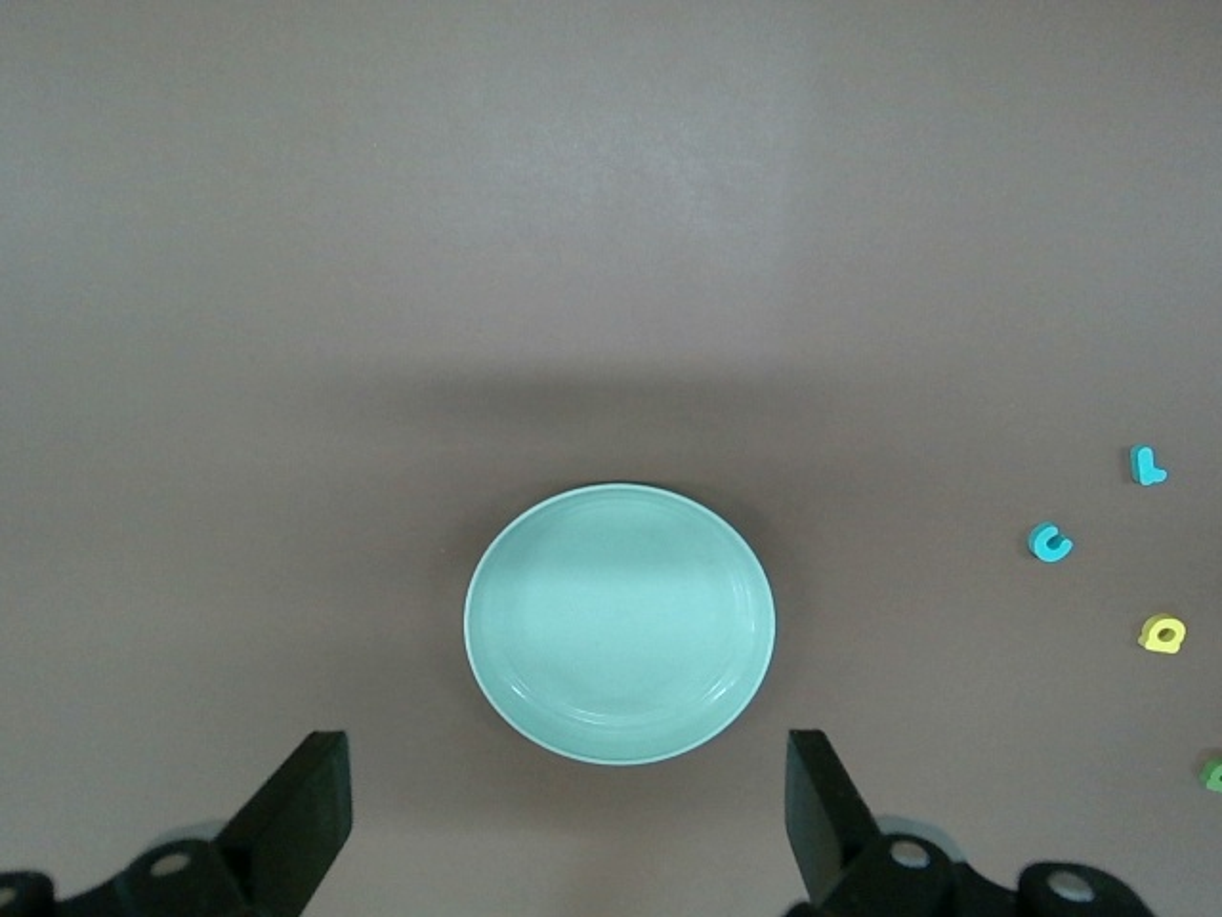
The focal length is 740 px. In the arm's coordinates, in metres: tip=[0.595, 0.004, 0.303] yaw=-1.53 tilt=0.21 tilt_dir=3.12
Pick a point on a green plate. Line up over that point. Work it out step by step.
Green plate: at (621, 619)
Where the gripper would land: (605, 421)
Error right in the image ≈ 0.008 m
Error up in the image ≈ -0.133 m
Image right, in the arm's axes = (cos(yaw), sin(yaw)) = (cos(-1.53), sin(-1.53)) = (0.041, -0.999)
Image up, in the arm's axes = (-sin(yaw), cos(yaw)) = (0.999, 0.041)
Move = error right · image right + error up · image up = 0.008 · (0.041, -0.999) + (-0.133) · (0.999, 0.041) = (-0.133, -0.013) m
New position = tip + move = (0.595, 0.004) + (-0.133, -0.013) = (0.462, -0.009) m
Distance to move = √((-0.133)² + (-0.013)²) = 0.134 m
Lined up before moving (within 0.02 m)? 0.134 ≥ 0.02, so no
